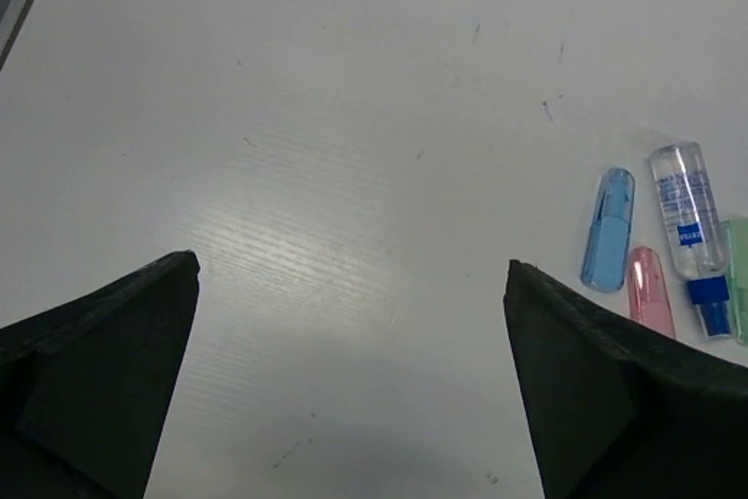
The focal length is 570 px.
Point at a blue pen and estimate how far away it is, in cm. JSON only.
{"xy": [608, 238], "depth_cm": 37.3}
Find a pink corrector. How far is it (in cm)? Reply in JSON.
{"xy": [650, 309], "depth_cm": 36.6}
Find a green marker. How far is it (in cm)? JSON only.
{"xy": [742, 234], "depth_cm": 38.1}
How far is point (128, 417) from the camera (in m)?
0.110
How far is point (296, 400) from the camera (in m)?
0.352
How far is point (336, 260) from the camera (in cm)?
37.0
